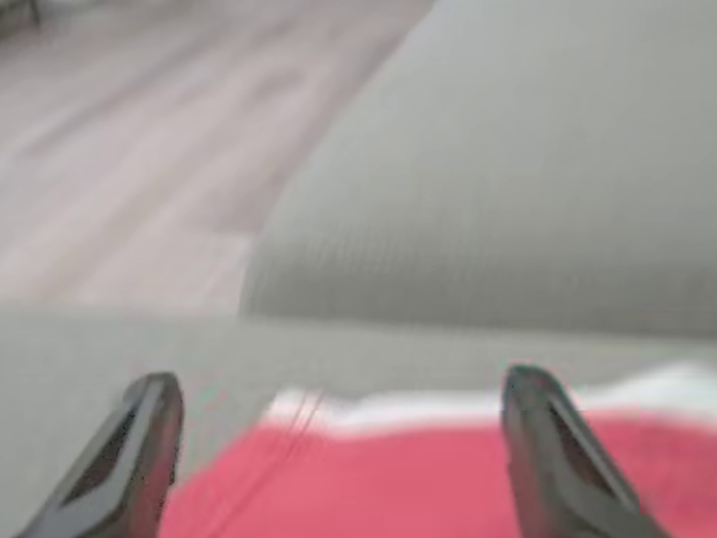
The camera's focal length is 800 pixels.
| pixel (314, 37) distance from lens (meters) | 2.32 |
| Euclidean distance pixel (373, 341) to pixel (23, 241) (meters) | 1.17 |
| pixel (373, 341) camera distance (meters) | 0.36 |
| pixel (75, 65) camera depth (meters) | 2.38 |
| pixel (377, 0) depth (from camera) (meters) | 2.63 |
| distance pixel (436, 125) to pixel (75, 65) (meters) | 2.05 |
